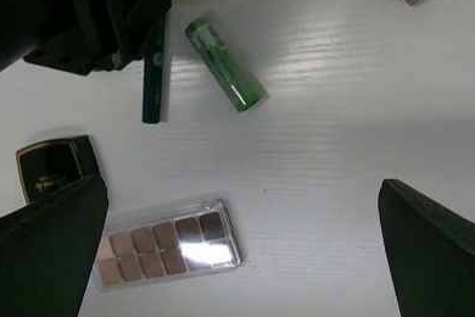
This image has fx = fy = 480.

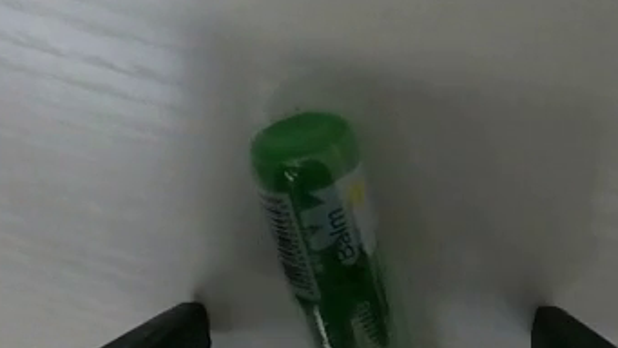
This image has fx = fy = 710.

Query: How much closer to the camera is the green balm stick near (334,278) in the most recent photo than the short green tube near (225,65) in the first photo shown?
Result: 19.9 centimeters
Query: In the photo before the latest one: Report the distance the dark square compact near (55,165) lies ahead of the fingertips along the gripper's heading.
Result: 13.4 centimeters
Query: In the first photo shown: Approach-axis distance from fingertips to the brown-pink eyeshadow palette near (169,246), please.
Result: 8.2 centimeters
